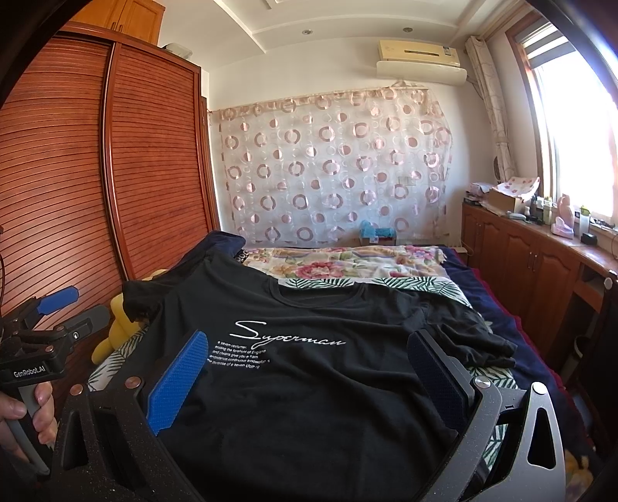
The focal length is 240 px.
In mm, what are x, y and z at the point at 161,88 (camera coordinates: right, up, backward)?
(-742, 892, -817)

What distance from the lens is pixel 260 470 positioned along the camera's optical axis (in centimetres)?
16.9

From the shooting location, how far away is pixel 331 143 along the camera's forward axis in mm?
1967

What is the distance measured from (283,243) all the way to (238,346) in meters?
2.032

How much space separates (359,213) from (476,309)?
1.533 metres

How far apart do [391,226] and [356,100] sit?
1.215 meters

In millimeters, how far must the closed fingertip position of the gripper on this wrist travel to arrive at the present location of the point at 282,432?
174

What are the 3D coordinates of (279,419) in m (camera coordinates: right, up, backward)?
(-0.032, -0.177, -0.237)

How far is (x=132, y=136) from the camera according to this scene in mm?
726

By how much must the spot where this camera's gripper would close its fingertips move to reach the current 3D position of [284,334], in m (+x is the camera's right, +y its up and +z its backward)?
(-0.040, -0.084, -0.272)

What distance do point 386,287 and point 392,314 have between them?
97mm

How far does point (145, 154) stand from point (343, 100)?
172.3 centimetres

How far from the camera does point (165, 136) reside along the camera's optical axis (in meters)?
0.942

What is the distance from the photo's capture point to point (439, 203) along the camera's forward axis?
1.941 m

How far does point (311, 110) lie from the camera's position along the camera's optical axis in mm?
1875

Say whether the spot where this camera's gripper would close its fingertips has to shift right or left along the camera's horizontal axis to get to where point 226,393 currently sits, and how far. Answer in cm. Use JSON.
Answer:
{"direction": "left", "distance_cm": 10.6}

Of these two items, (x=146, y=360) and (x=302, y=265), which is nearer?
(x=146, y=360)

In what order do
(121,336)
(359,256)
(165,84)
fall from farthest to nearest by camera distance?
(359,256), (165,84), (121,336)

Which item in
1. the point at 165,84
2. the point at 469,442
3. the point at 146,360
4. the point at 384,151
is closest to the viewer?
the point at 469,442

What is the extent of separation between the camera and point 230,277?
0.505 metres

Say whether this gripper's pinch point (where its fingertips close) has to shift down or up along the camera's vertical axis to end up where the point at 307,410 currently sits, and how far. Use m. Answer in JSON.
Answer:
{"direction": "down", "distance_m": 0.134}

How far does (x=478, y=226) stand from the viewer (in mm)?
1645

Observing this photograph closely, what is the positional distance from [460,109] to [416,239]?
1.379 m

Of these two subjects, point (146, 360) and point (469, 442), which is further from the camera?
point (146, 360)

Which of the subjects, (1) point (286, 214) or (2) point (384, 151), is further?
(1) point (286, 214)

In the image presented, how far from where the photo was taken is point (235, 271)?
518 millimetres

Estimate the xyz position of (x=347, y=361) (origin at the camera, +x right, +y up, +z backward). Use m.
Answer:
(0.056, -0.135, -0.318)
